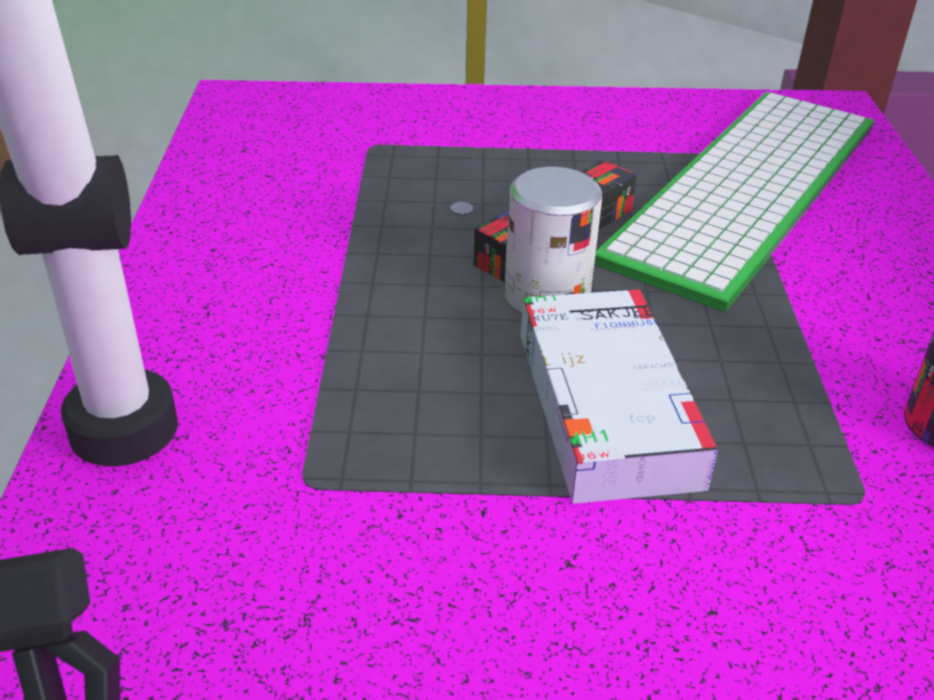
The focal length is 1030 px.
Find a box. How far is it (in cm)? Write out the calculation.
Position in the image: (614, 398)
Endpoints: (546, 415), (679, 374)
Size in pixels = sqrt((679 - 546)**2 + (415 - 374)**2) = 139 px
Physical size ~ 10.2 cm
Depth = focal length * physical size / size in pixels = 1030 * 10.2 / 139 = 75.6 cm
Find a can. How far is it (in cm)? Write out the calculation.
Position in the image: (551, 234)
Endpoints: (550, 295), (557, 167)
Size in pixels = sqrt((557 - 550)**2 + (295 - 167)**2) = 128 px
Physical size ~ 10.6 cm
Depth = focal length * physical size / size in pixels = 1030 * 10.6 / 128 = 85.3 cm
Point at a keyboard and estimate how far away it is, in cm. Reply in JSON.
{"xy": [735, 200], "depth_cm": 100.4}
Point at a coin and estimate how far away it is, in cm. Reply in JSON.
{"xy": [461, 208], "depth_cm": 100.8}
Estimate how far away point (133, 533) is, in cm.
67.5
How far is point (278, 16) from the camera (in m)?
3.647
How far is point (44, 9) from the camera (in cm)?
52.8
